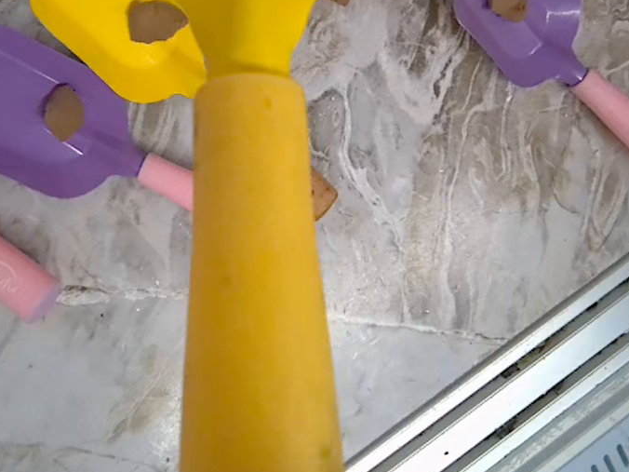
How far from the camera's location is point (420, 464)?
0.42 m

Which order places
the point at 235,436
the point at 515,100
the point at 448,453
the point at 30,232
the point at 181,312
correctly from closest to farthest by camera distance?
the point at 235,436
the point at 30,232
the point at 181,312
the point at 515,100
the point at 448,453

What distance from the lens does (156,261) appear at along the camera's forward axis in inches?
14.06

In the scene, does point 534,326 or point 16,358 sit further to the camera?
point 534,326

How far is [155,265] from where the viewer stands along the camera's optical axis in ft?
1.17

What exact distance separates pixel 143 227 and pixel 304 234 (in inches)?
10.94

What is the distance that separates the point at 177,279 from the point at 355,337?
116 millimetres

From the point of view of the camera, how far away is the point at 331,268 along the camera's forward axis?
38.5 cm

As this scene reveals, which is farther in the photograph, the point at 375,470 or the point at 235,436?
the point at 375,470

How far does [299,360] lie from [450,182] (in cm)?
32.6

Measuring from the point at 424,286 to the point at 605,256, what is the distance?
12.9 centimetres

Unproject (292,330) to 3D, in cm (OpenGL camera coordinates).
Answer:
(-0.3, -1.2, -8.6)

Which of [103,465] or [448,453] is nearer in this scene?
[103,465]

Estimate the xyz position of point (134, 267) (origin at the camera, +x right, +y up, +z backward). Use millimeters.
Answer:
(-104, -16, -355)

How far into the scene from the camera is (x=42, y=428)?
1.165 feet

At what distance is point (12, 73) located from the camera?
31.0 centimetres

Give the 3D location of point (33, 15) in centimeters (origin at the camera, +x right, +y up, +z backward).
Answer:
(-15.3, 11.1, -31.9)

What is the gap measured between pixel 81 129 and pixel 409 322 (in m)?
0.23

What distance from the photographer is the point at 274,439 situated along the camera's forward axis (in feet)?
0.27

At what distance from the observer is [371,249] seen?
390mm

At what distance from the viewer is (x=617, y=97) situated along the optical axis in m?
0.40

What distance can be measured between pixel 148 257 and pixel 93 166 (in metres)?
0.06

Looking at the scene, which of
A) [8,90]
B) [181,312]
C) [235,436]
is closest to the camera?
[235,436]
